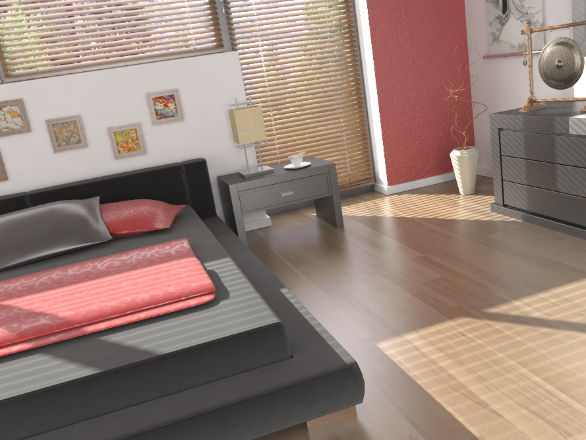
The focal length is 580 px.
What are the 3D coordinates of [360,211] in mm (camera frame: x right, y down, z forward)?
(476, -61, 4128)

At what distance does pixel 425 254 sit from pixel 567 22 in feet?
5.57

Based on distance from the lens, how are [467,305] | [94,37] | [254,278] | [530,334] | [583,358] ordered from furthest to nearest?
1. [94,37]
2. [254,278]
3. [467,305]
4. [530,334]
5. [583,358]

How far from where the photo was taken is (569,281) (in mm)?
2464

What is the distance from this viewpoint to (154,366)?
169 cm

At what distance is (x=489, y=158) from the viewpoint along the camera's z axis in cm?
450

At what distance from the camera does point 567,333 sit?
2050 millimetres

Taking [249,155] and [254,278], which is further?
[249,155]

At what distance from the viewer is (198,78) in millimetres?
3804

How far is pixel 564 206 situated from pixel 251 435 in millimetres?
2166

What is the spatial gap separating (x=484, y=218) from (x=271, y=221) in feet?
4.93

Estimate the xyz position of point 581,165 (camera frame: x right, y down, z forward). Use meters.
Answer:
(1.42, -0.27, 2.85)

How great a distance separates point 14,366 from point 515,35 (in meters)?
3.56

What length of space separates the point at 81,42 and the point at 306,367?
2.96m

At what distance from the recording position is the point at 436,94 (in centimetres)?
445

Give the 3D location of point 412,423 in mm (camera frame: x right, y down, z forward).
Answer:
(352, 597, 1698)

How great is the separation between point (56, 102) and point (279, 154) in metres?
1.55

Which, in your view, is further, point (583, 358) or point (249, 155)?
point (249, 155)

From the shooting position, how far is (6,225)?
2968mm

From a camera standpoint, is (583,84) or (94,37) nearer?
(583,84)

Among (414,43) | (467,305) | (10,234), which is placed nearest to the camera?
(467,305)

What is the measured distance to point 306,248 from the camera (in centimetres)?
350

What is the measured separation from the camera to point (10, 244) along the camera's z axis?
2.90m
